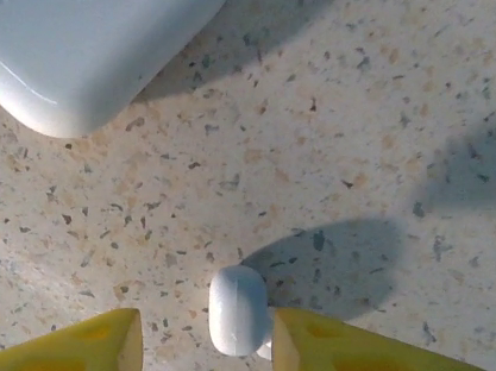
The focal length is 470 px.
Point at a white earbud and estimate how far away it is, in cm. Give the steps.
Position in the image: (239, 318)
Edge pixels: (239, 265), (239, 356)
Span in the image = 356 - 265 = 91 px
Real span ≈ 2.2 cm
Depth = focal length * real span / span in the image = 470 * 2.2 / 91 = 11.4 cm
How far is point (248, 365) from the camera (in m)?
0.12
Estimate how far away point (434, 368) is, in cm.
6.6
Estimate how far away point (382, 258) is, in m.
0.12
